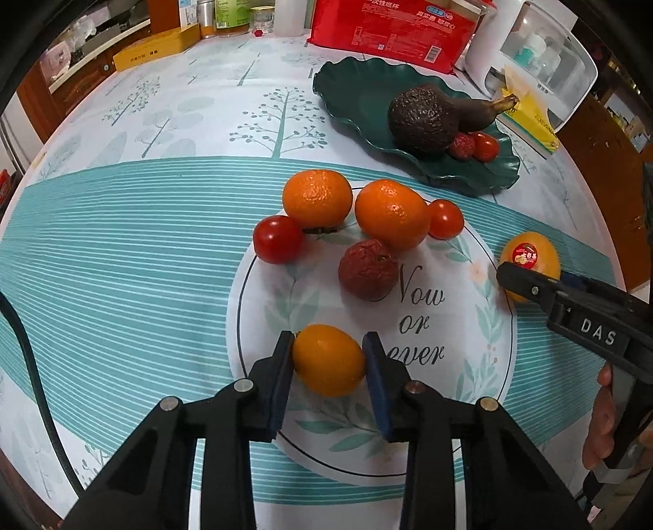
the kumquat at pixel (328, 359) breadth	3.4 cm
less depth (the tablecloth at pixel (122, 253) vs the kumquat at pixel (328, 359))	The kumquat
